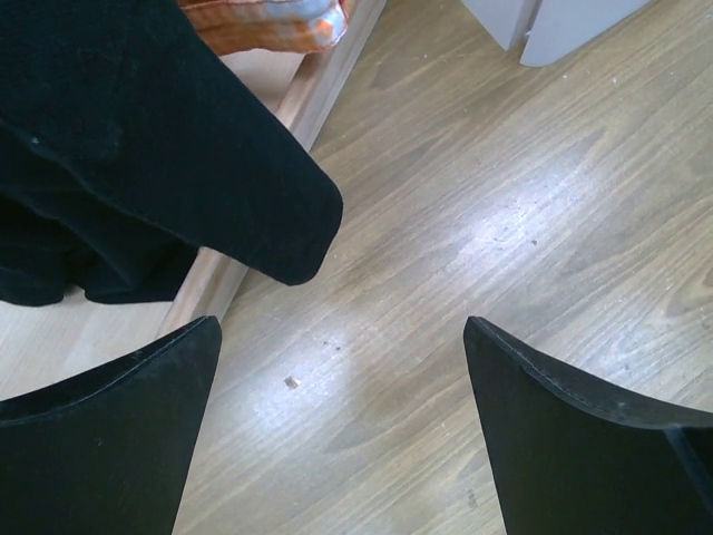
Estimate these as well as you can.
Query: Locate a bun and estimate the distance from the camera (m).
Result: I can't see the bun here.
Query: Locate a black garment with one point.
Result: (146, 167)
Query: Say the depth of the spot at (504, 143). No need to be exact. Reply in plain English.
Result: It's about 0.34 metres away.
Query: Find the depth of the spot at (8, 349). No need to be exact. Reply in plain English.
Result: It's roughly 0.35 metres from the lens.
